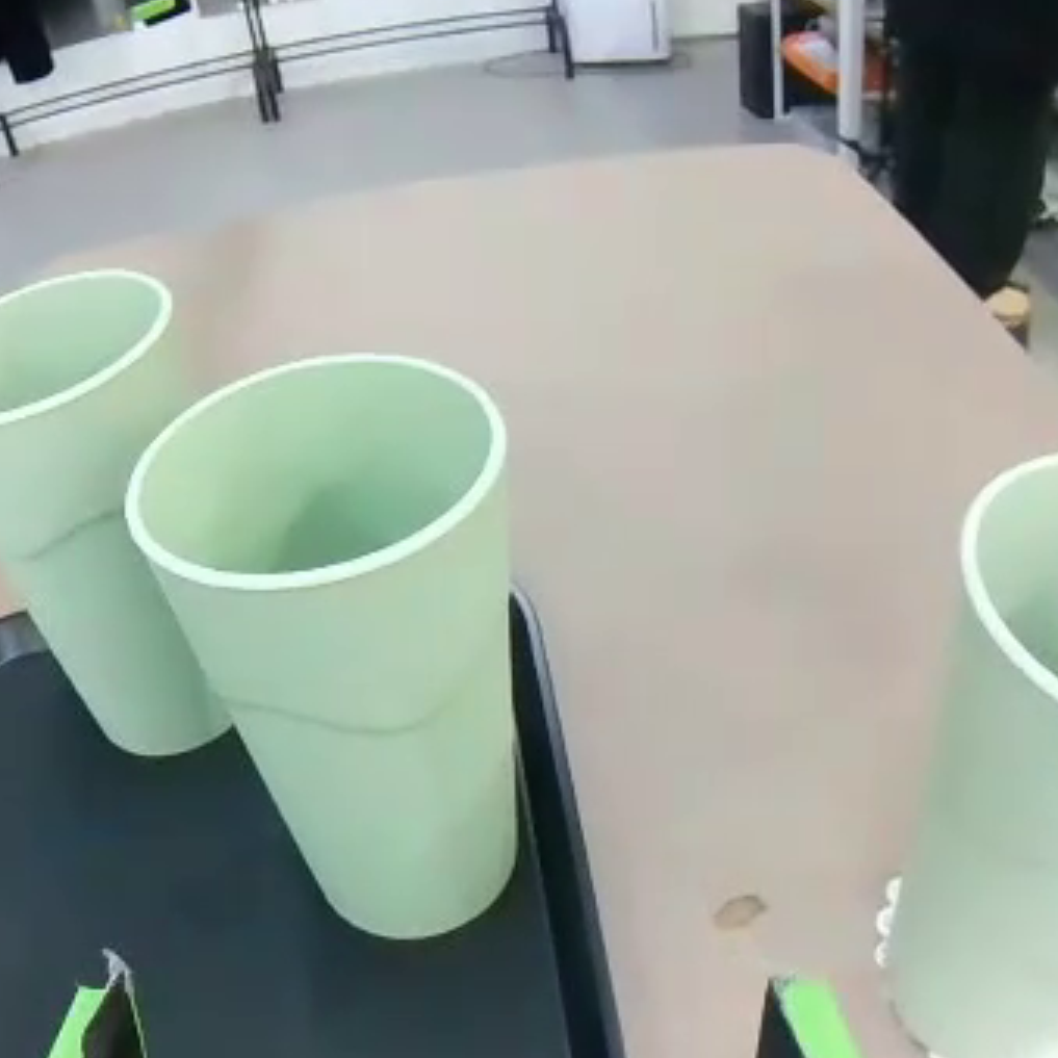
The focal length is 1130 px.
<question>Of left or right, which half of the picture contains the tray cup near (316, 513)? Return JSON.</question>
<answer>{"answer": "left"}</answer>
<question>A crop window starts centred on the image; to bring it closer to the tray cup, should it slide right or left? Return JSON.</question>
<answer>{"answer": "left"}</answer>
